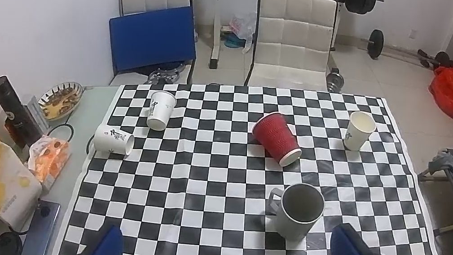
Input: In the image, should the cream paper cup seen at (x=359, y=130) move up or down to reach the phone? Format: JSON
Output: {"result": "down"}
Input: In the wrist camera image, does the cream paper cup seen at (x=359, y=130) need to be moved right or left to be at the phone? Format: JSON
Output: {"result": "left"}
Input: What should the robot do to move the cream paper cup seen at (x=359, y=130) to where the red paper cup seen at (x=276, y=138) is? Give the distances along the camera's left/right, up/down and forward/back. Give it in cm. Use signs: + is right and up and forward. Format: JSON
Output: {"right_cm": -21.3, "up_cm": -2.0, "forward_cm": 0.2}
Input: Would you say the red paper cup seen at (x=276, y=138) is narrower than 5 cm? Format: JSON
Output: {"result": false}
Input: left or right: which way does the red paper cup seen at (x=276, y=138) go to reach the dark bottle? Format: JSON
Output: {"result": "left"}
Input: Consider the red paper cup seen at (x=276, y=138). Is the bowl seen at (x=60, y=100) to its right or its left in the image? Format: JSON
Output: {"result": "left"}
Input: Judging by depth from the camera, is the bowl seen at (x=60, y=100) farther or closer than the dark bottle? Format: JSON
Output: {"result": "farther"}
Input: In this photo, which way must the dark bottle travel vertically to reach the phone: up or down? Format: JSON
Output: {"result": "down"}
